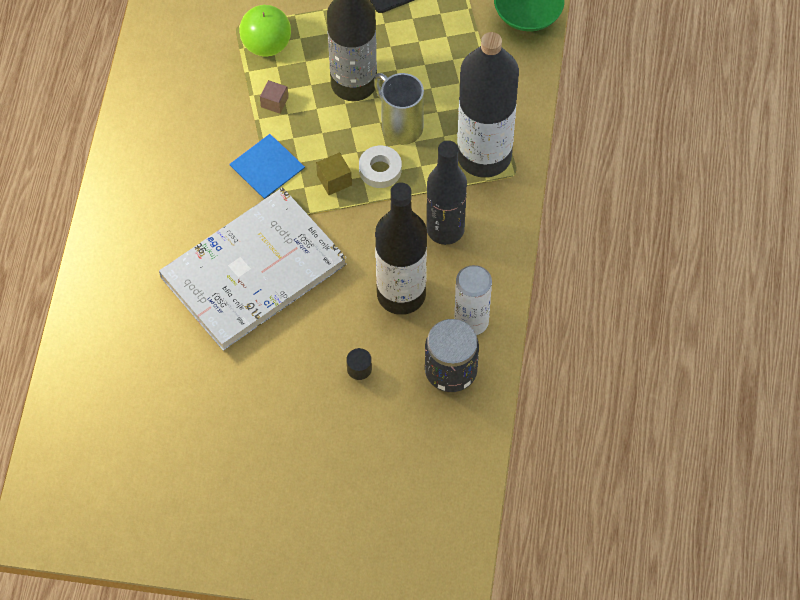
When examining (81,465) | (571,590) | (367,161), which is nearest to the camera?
(81,465)

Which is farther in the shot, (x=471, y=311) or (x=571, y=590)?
(x=571, y=590)

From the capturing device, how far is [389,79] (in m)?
3.223

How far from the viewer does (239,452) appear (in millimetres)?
3036

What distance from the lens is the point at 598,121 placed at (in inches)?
164.06

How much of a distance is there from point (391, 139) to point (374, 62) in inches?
4.93

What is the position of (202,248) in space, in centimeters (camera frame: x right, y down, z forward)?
(-30.5, -8.0, 317.2)

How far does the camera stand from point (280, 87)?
3299 millimetres

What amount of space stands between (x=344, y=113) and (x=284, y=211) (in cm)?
21.8

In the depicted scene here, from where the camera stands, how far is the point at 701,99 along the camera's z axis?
419.2cm

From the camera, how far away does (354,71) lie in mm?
3252

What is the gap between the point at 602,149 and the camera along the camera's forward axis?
4135 mm

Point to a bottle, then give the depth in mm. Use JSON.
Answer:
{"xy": [487, 108], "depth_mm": 3083}

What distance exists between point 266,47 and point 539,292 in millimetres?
911

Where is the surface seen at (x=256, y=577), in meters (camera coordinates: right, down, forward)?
(-0.206, 0.398, 2.944)

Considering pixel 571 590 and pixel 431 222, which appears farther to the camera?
pixel 571 590

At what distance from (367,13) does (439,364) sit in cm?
56.5

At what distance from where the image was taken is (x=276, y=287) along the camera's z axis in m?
3.139

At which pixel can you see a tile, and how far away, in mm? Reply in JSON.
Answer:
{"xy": [267, 166], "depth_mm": 3264}
